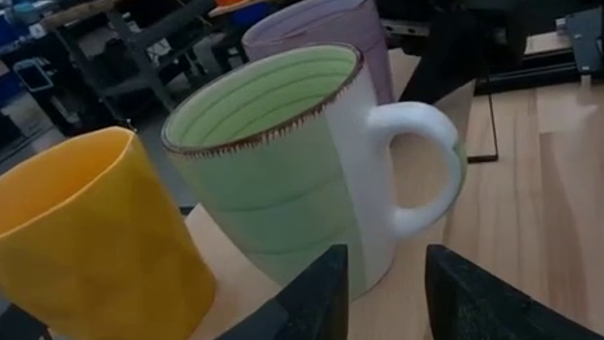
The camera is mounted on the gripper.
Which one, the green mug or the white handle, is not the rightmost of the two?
the green mug
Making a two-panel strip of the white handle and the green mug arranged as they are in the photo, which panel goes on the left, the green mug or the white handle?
the green mug
